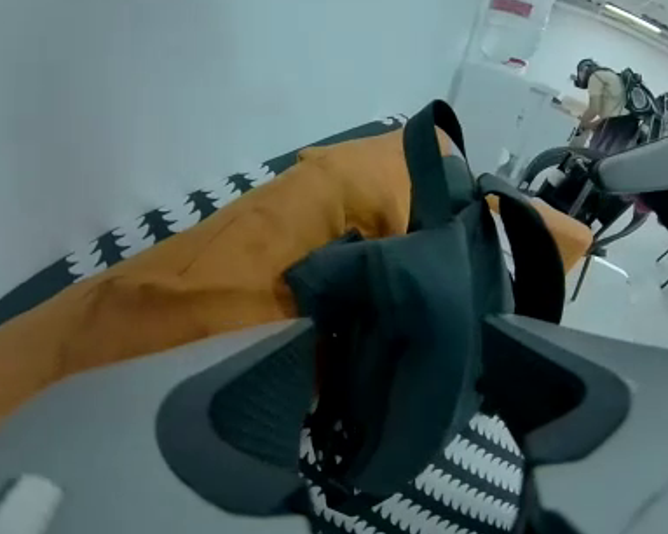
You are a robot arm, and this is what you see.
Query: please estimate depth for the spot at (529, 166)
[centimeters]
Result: 89.6
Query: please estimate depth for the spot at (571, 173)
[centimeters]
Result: 66.0
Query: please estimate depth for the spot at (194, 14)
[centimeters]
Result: 21.9
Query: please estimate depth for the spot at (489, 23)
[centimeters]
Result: 61.0
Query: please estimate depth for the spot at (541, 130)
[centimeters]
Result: 140.4
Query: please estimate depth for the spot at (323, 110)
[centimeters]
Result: 47.3
